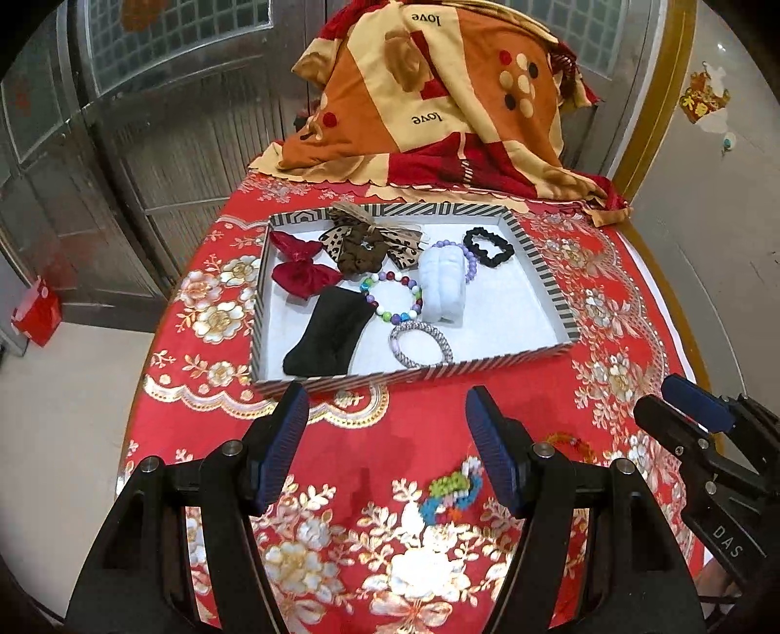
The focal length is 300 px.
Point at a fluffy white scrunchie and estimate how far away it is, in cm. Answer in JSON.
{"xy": [442, 265], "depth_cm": 30.1}
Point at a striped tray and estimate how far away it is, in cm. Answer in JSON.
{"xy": [556, 305], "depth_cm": 31.1}
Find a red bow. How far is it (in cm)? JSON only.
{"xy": [299, 276], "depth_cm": 30.3}
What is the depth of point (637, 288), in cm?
37.9
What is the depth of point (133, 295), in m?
1.13
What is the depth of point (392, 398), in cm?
26.8
